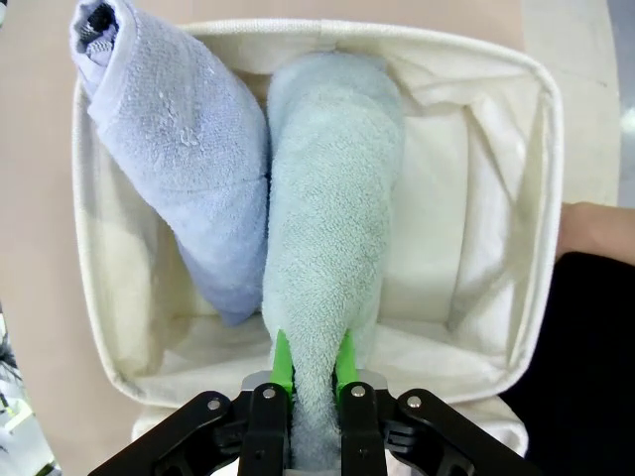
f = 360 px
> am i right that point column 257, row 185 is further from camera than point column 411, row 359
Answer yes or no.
No
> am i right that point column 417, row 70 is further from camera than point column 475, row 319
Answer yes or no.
No
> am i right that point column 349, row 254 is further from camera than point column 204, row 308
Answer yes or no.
No
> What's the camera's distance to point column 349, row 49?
0.18 m
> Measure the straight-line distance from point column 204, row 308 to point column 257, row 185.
0.16 m
